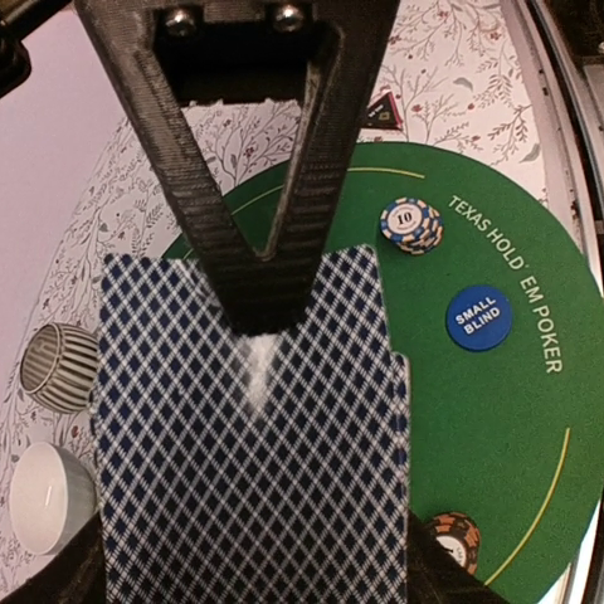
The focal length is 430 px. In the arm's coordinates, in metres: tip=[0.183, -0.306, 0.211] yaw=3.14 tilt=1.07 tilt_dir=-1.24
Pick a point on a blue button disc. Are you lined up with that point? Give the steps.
Blue button disc: at (480, 311)
Where the gripper would land if lowered vertically: (255, 513)
Error right in the image: about 0.066 m
Error up in the image: about 0.125 m
Image right, in the arm's axes = (cos(yaw), sin(yaw)) = (cos(3.14), sin(3.14)) = (-1.000, 0.002)
Image up, in the arm's axes = (-sin(yaw), cos(yaw)) = (-0.002, -1.000)
Move = error right * image right + error up * image up = 0.066 * (-1.000, 0.002) + 0.125 * (-0.002, -1.000) = (-0.066, -0.125) m
Goal = tip + move = (0.183, -0.306) + (-0.066, -0.125) = (0.117, -0.431) m
Distance to move = sqrt((-0.066)^2 + (-0.125)^2) = 0.141 m
Lined up (within 0.02 m)? 0.141 >= 0.02, so no
